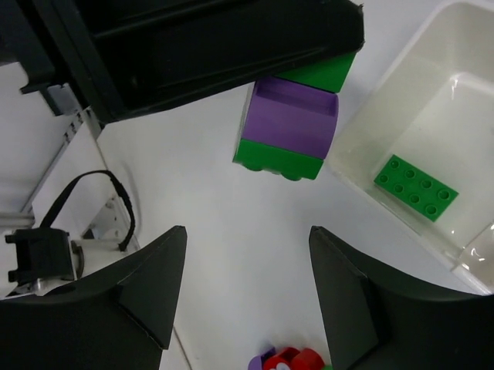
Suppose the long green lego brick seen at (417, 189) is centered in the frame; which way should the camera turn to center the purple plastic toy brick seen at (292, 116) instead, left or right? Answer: Left
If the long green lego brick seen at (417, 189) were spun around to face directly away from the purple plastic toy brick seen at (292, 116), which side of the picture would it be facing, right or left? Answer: Right
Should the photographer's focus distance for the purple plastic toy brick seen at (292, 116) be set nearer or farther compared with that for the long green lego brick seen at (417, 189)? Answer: Nearer
